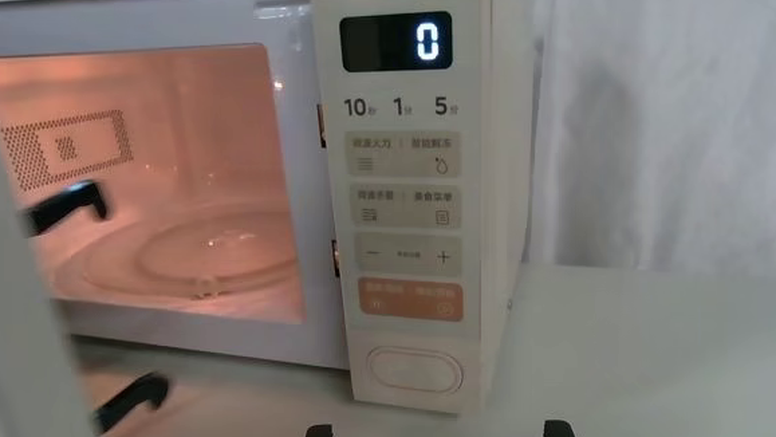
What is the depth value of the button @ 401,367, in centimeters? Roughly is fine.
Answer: about 31 cm
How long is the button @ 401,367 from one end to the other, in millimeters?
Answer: about 56 mm
